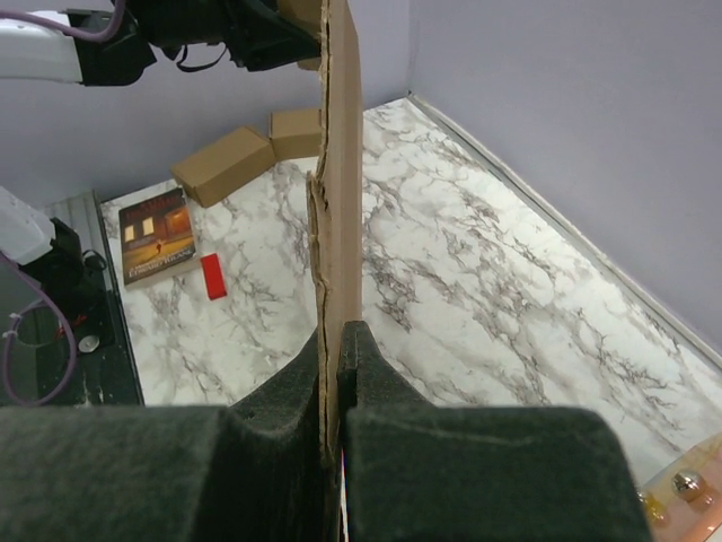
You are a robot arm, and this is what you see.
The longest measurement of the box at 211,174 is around 18.7 cm.
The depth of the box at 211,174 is 83.2 cm.
